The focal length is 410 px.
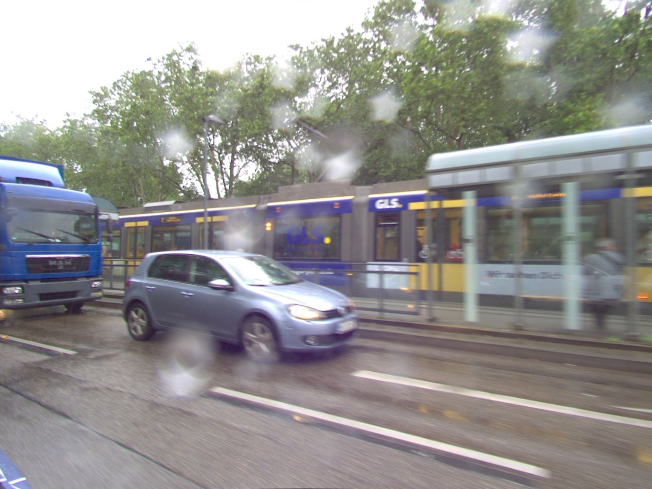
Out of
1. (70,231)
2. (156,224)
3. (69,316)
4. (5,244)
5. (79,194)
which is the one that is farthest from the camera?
(156,224)

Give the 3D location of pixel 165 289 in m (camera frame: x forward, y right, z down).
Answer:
(6.17, -2.48, 0.68)

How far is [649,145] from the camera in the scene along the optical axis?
18.3 feet

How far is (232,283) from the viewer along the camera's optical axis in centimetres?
563

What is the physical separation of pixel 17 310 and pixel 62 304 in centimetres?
84

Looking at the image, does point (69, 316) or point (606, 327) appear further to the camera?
point (69, 316)

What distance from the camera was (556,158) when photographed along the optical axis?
20.1 ft

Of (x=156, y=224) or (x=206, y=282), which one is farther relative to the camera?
(x=156, y=224)

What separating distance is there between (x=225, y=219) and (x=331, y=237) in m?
4.08

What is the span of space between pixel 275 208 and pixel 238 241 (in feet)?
6.91

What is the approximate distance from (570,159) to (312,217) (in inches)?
265

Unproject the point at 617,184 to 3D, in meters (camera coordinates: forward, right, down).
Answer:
(7.02, 4.84, -0.97)

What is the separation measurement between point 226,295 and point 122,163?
109ft

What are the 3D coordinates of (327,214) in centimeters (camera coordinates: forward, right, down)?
(1133, 2, -80)

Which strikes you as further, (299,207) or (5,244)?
(299,207)

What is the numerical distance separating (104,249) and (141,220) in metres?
6.09

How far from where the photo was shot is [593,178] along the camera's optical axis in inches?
285

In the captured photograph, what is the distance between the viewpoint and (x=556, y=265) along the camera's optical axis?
8.57 meters

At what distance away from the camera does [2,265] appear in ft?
26.3

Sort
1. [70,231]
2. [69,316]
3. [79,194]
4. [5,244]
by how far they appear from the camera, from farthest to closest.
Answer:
[70,231]
[79,194]
[69,316]
[5,244]

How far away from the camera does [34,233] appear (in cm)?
878

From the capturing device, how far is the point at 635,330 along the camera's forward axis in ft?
19.2

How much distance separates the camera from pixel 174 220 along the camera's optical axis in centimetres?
1461
